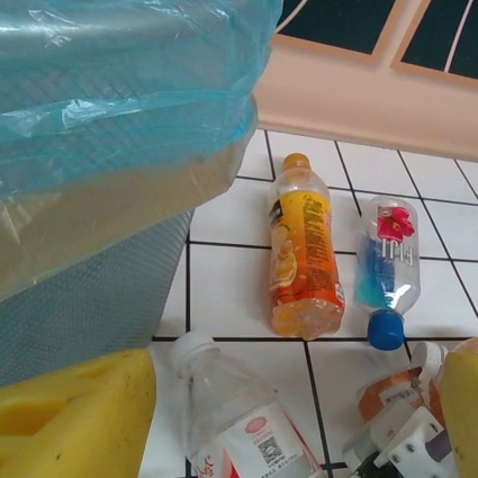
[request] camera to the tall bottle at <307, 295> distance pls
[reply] 34.6 cm
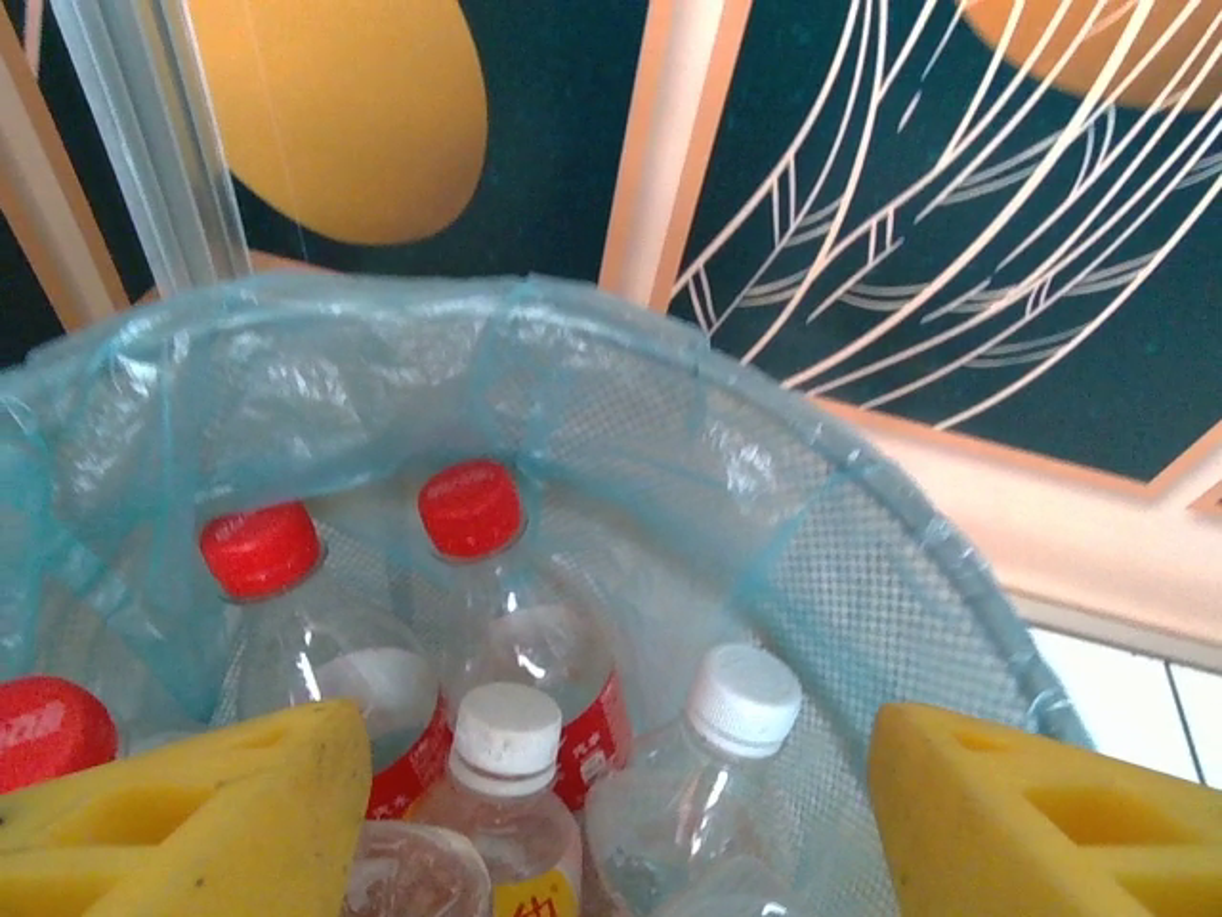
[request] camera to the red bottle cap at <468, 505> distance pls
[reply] 22.6 cm
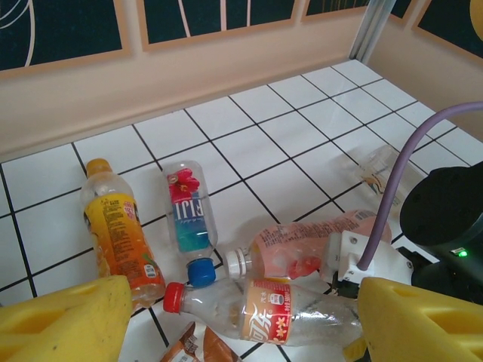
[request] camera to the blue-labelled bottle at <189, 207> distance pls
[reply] 35.7 cm
